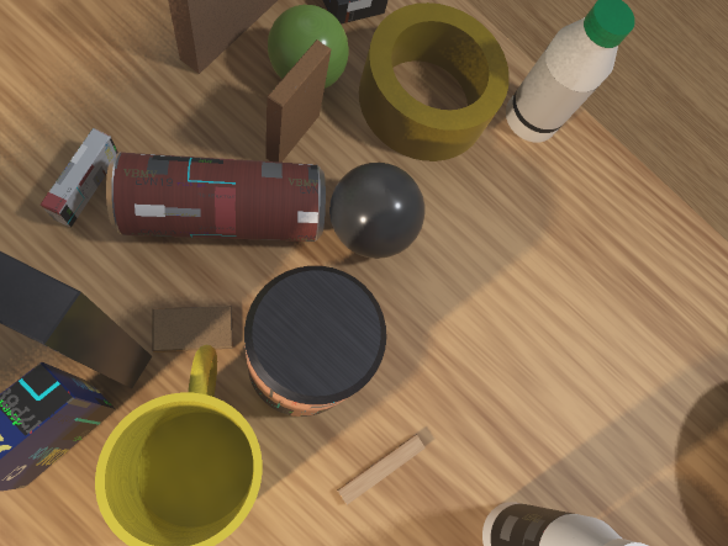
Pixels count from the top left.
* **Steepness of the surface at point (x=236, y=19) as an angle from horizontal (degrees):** 90°
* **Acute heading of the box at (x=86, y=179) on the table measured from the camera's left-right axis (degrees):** 67°
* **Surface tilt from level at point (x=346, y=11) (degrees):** 90°
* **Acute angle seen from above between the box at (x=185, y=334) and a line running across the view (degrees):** 5°
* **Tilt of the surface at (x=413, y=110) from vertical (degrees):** 90°
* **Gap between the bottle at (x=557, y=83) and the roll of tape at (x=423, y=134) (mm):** 17 millimetres
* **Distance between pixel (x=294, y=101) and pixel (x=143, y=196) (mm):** 111 millimetres
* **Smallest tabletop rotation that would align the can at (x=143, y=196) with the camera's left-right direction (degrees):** 2°
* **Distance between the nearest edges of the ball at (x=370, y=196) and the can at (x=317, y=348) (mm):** 43 millimetres
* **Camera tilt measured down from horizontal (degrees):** 70°
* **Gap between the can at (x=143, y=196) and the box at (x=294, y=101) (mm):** 13 millimetres
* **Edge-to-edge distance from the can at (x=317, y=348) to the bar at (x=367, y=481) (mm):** 47 millimetres
